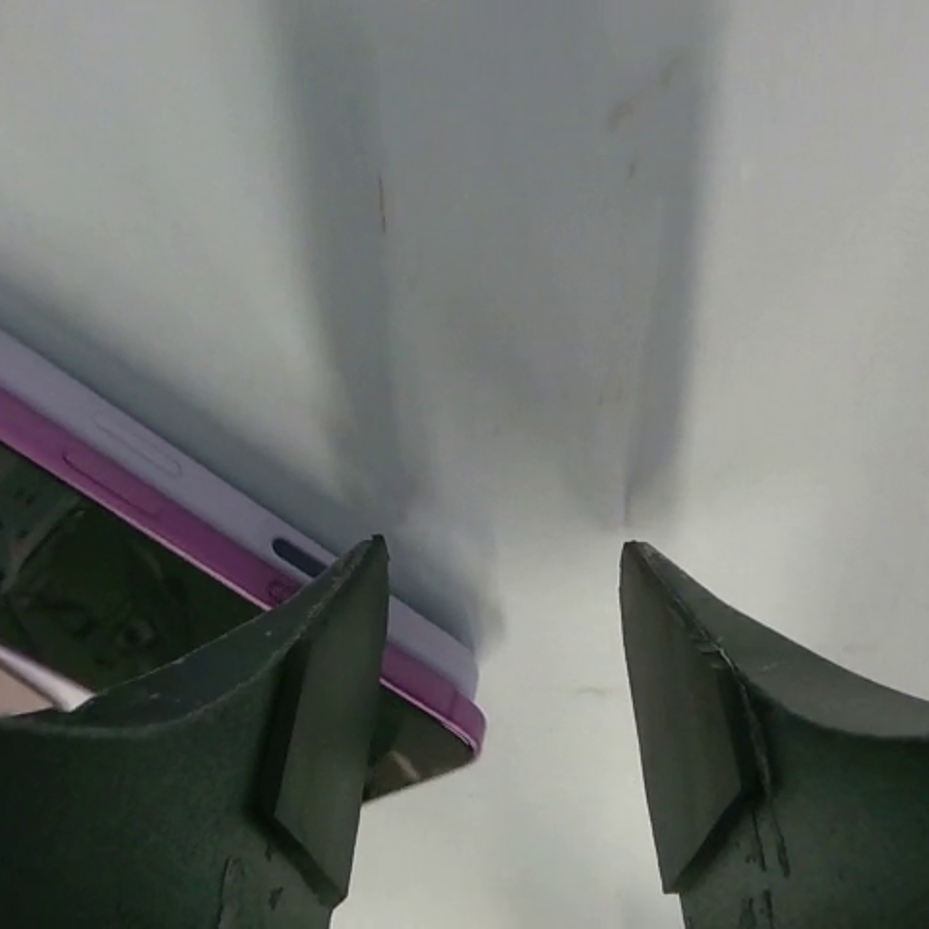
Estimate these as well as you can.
Test item: indicate whether the pink-rimmed phone seen at column 22, row 482 is located left or right of the gripper.
Options: right | left
Answer:
left
